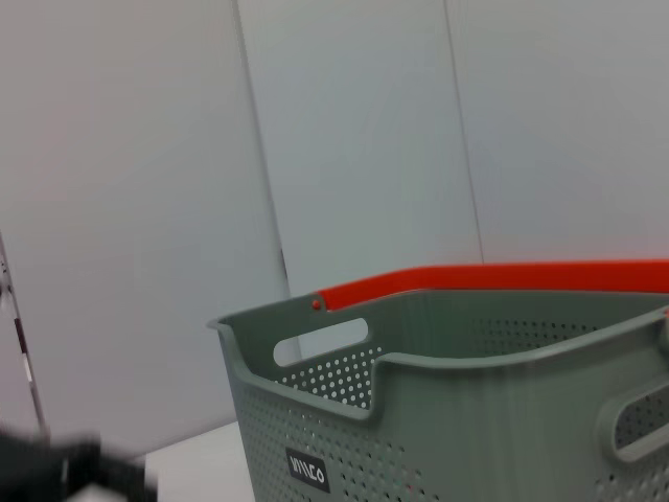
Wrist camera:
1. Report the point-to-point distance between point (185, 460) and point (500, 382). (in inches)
23.4
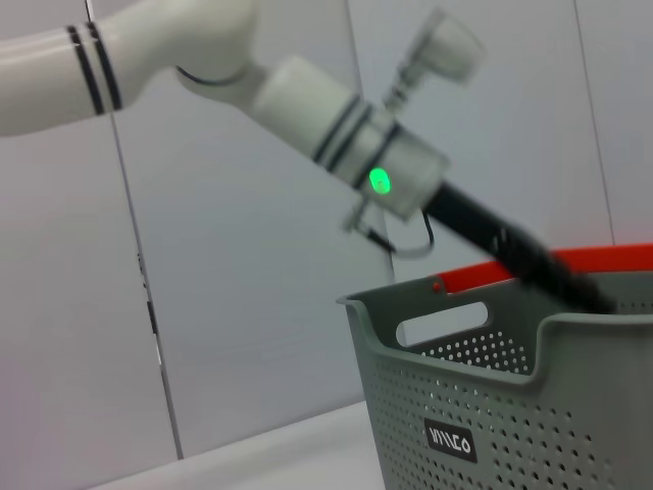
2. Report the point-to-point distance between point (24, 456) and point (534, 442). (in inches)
25.5
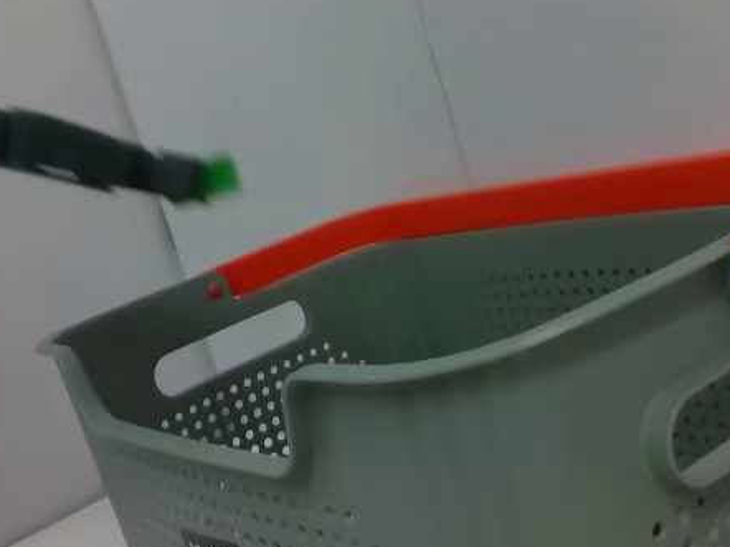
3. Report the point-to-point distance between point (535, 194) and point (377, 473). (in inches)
11.3
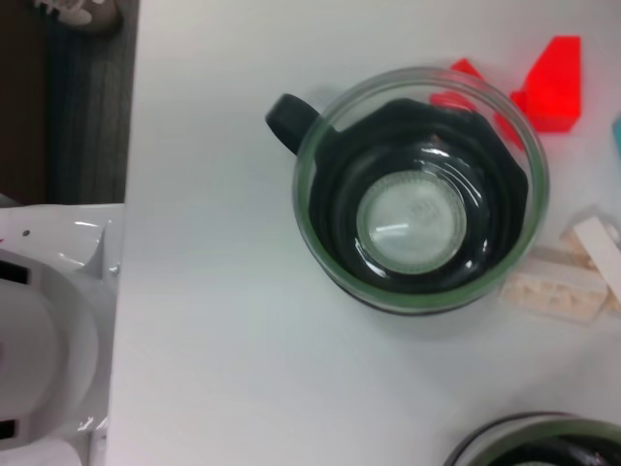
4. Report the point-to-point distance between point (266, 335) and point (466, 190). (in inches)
3.5
